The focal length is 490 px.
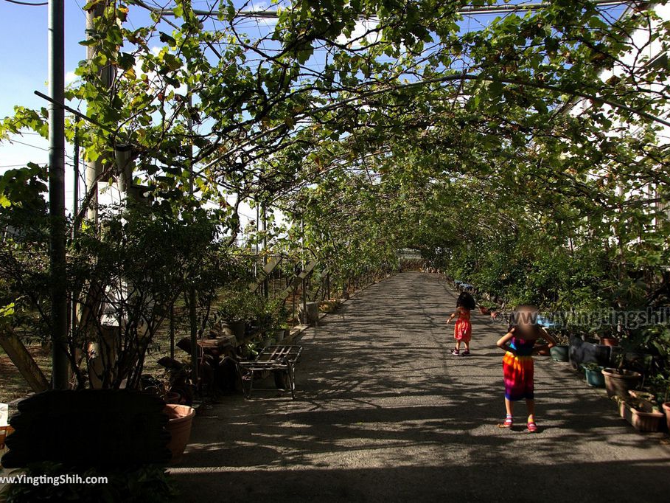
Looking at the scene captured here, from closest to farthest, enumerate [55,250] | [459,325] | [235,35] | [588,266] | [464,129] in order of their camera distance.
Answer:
1. [55,250]
2. [235,35]
3. [464,129]
4. [588,266]
5. [459,325]

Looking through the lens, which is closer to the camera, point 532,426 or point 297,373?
point 532,426

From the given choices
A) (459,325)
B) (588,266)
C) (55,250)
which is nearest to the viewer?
(55,250)

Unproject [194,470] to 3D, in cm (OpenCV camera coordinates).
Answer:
(-121, 189, 429)

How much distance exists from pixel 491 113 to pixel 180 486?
4410 mm

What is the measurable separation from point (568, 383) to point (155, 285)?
6106mm

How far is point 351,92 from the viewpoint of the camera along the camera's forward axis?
5.17m

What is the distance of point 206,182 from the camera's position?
682 centimetres

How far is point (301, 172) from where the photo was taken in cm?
955

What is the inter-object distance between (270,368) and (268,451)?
1887 mm

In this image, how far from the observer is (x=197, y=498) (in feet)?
12.3

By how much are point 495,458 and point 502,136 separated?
13.1ft

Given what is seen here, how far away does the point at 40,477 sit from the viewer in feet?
10.3

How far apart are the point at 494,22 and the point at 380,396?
4.56 metres

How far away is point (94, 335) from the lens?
4.71 meters

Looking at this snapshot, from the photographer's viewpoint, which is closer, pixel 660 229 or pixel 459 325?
pixel 660 229

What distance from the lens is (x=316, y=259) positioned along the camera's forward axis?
12510 millimetres

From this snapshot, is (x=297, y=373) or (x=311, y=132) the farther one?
(x=297, y=373)

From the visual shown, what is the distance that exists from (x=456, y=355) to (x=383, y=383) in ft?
8.65

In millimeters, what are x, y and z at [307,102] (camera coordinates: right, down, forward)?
(-298, -1636, 5425)

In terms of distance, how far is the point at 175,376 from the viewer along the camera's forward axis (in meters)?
5.98

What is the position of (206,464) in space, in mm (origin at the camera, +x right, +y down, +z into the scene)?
(-1139, 1892, 4409)

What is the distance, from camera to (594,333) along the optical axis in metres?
8.38
